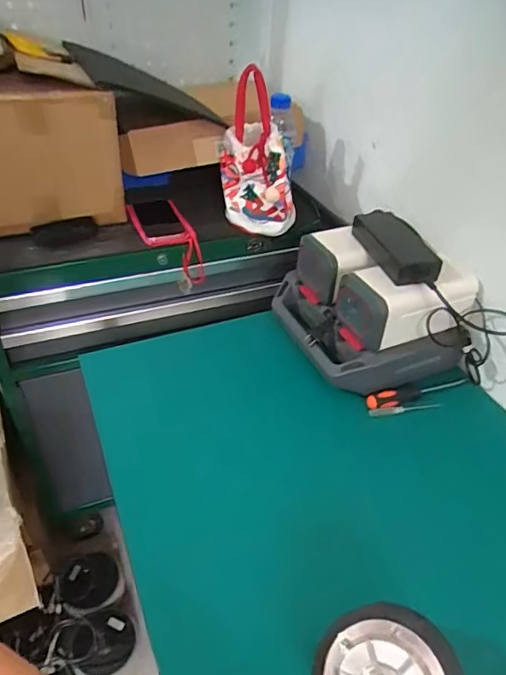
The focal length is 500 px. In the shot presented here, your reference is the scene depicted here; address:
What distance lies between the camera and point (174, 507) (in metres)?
1.12

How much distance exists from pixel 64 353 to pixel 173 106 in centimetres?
48.4

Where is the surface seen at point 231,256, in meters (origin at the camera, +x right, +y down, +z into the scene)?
(-0.042, -0.154, 0.948)

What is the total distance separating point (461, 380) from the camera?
83.4 centimetres

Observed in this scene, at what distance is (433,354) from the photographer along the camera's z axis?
0.80m

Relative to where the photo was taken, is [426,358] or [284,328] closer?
[426,358]

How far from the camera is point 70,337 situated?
0.93 meters

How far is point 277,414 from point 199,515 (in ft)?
0.96

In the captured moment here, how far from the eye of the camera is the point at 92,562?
1197 millimetres

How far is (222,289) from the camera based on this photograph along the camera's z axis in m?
0.99

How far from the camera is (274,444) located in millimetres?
1097

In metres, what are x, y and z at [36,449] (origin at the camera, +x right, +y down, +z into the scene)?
(-0.448, 0.232, 1.025)

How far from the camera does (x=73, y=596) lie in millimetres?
1142

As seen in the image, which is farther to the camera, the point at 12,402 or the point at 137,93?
the point at 12,402

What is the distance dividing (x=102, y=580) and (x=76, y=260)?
786 millimetres

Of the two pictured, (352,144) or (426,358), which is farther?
(352,144)

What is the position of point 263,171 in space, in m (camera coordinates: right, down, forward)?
(0.019, -0.302, 0.899)

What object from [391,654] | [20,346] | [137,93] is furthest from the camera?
[20,346]

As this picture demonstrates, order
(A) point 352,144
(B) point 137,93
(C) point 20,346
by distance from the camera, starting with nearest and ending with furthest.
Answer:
(B) point 137,93, (C) point 20,346, (A) point 352,144

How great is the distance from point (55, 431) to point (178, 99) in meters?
0.67

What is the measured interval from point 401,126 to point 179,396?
675 mm

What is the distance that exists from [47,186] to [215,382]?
480 millimetres

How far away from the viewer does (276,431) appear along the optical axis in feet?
3.60
